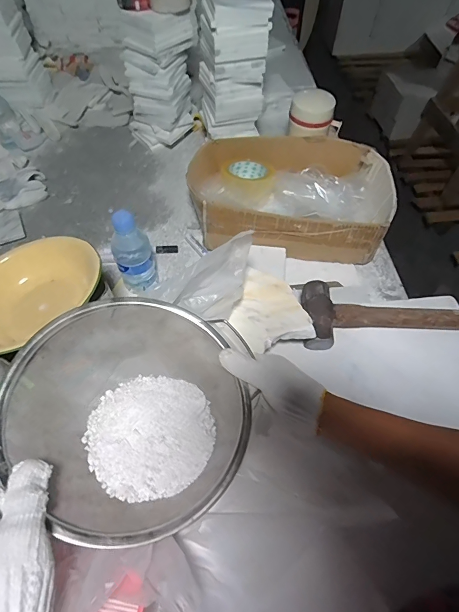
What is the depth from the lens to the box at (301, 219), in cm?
72.5
